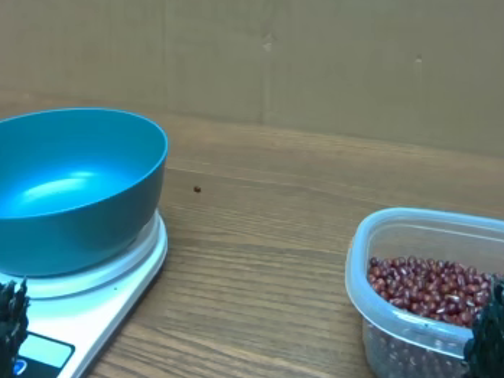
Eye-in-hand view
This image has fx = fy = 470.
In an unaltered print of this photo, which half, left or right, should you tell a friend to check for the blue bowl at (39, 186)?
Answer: Left
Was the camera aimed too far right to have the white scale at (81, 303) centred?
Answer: Yes
